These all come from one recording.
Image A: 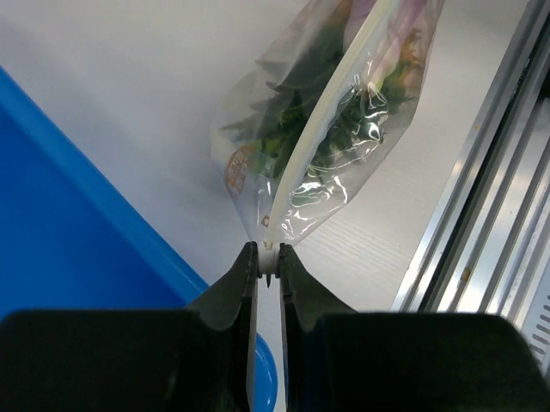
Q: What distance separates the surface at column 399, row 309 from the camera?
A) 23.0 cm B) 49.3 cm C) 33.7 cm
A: C
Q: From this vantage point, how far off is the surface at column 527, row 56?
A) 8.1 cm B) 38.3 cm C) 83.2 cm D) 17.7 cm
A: B
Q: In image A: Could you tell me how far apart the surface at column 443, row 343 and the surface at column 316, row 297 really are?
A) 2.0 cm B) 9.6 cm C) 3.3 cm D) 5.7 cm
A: D
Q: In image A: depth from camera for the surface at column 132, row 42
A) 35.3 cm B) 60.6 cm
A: A
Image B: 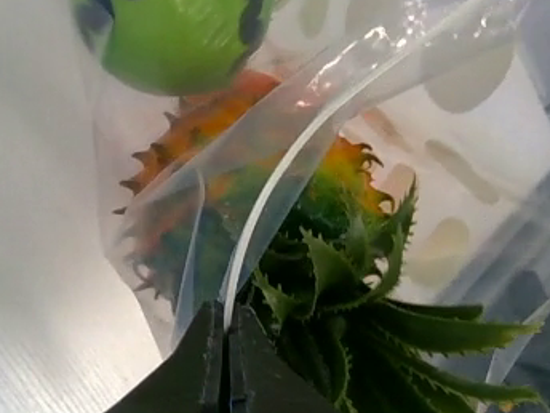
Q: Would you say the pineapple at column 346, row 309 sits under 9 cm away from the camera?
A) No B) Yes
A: A
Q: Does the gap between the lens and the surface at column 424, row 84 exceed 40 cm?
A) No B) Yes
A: B
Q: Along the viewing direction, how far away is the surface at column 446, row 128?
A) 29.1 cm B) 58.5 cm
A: B
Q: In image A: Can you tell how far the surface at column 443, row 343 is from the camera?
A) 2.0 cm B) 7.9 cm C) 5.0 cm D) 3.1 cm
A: D
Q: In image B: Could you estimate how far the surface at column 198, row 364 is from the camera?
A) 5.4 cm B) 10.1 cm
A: B
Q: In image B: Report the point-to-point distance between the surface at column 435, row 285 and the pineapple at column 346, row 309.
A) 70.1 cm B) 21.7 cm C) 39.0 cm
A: C
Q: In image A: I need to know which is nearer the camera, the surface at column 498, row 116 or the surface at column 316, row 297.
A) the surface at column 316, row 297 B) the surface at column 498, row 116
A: A
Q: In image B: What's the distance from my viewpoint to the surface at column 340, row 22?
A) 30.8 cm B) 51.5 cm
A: B
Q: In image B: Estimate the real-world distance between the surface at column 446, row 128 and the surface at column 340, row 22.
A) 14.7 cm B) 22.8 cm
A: A
